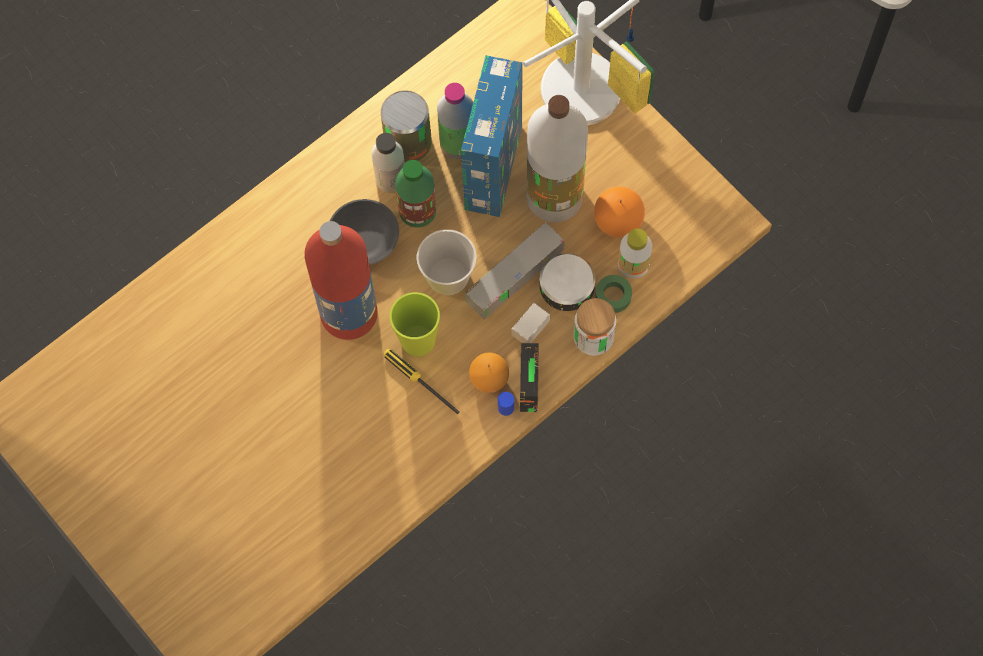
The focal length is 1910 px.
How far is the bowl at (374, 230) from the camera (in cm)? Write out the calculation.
Actual size ≈ 10.2 cm
Edge pixels: (348, 202), (392, 250)
Size in the image = sqrt((392 - 348)^2 + (250 - 202)^2) = 65 px
Depth = focal length * actual size / size in the image = 1910 * 10.2 / 65 = 299.7 cm
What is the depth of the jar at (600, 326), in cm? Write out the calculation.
Actual size ≈ 5.9 cm
Edge pixels: (575, 325), (614, 328)
Size in the image = sqrt((614 - 575)^2 + (328 - 325)^2) = 39 px
Depth = focal length * actual size / size in the image = 1910 * 5.9 / 39 = 288.9 cm
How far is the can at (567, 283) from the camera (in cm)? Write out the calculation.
Actual size ≈ 9.1 cm
Edge pixels: (567, 253), (567, 310)
Size in the image = 310 - 253 = 57 px
Depth = focal length * actual size / size in the image = 1910 * 9.1 / 57 = 304.9 cm
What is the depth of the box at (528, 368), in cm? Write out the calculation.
Actual size ≈ 10.1 cm
Edge pixels: (528, 411), (529, 343)
Size in the image = sqrt((529 - 528)^2 + (411 - 343)^2) = 68 px
Depth = focal length * actual size / size in the image = 1910 * 10.1 / 68 = 283.7 cm
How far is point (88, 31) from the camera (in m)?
4.14
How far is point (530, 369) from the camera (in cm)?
279.9
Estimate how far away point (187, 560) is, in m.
2.78
